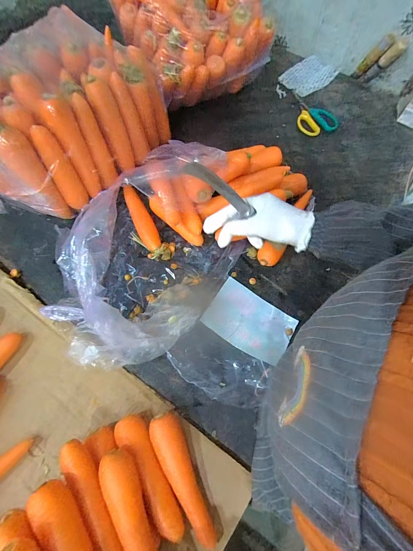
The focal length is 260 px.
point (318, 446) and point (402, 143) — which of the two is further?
point (402, 143)

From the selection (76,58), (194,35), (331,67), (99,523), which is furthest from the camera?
(331,67)

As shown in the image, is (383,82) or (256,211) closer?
(256,211)

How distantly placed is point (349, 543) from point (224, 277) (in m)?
0.368

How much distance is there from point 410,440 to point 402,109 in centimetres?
72.0

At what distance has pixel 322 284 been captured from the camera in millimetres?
461

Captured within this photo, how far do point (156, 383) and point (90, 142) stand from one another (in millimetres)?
406

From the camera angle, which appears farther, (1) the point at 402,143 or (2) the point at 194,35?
(1) the point at 402,143

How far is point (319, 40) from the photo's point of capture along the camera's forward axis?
24.38 inches

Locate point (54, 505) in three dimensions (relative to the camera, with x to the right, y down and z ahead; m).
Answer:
(-0.161, 0.243, 0.274)

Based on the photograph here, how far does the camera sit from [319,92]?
2.043ft

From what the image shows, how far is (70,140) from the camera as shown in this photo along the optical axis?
1.312 ft

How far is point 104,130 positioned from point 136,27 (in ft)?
0.806

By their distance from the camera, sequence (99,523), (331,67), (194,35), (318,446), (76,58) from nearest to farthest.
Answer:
(318,446) → (99,523) → (76,58) → (194,35) → (331,67)

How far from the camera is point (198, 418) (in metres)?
0.397

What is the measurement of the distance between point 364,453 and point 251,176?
45.6 centimetres

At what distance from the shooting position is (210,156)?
433 millimetres

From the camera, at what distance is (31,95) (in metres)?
0.376

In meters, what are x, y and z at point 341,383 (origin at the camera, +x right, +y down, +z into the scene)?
(0.089, 0.071, 0.172)

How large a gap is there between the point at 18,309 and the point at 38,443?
21.2 centimetres

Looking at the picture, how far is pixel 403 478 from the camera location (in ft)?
0.422

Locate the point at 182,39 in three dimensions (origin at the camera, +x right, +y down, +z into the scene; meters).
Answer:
(-0.044, -0.434, 0.477)

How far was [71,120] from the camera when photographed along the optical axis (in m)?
0.387
